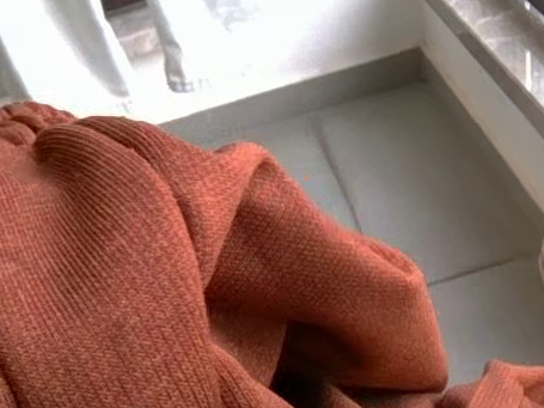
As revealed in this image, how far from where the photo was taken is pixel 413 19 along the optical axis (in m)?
1.495

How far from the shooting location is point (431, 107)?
5.026ft

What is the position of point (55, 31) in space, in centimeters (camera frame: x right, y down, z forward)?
(-24.8, -19.6, 89.3)

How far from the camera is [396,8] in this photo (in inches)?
58.10

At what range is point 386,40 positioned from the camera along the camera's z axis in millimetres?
1515

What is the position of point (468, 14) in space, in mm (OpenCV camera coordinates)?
(304, -292, 1229)

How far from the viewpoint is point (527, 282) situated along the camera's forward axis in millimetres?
1155

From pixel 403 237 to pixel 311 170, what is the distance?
0.258 metres

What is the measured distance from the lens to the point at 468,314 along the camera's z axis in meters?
1.132

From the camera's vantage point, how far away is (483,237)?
4.069ft

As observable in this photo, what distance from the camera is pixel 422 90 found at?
158.2cm

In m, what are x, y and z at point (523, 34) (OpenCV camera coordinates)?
(0.364, -0.245, 1.148)

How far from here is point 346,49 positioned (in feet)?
4.986
